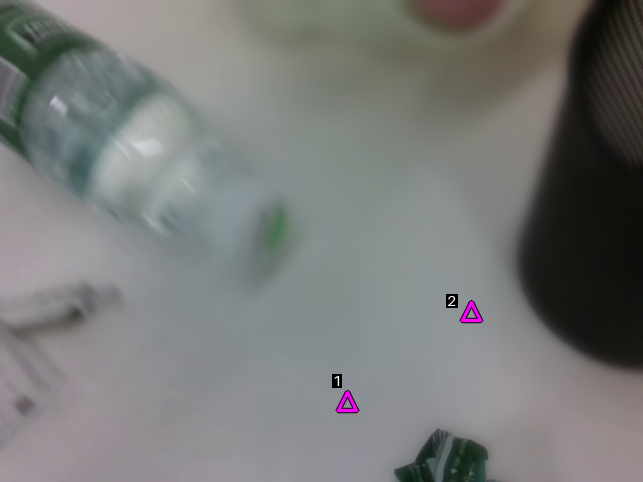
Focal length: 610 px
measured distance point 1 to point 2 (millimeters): 58
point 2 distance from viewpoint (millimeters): 233
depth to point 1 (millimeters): 226
